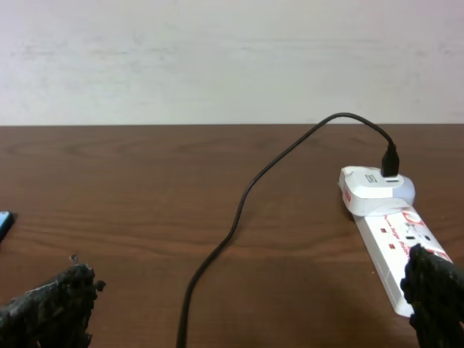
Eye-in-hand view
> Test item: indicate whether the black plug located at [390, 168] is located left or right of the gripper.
right
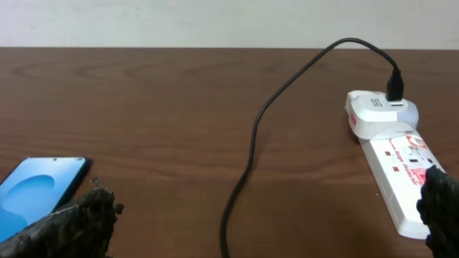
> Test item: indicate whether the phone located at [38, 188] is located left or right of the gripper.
left
